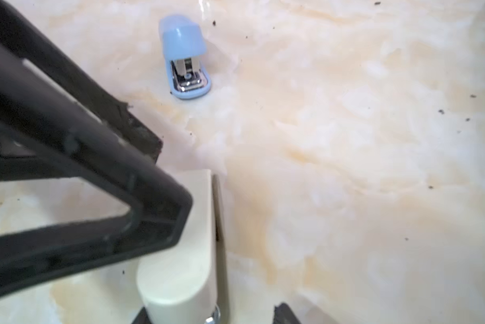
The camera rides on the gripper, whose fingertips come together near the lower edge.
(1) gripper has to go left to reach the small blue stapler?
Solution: Yes.
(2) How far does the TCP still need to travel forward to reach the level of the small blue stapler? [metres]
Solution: 0.107 m.
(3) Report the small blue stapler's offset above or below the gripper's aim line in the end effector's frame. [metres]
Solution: Up: 0.075 m.
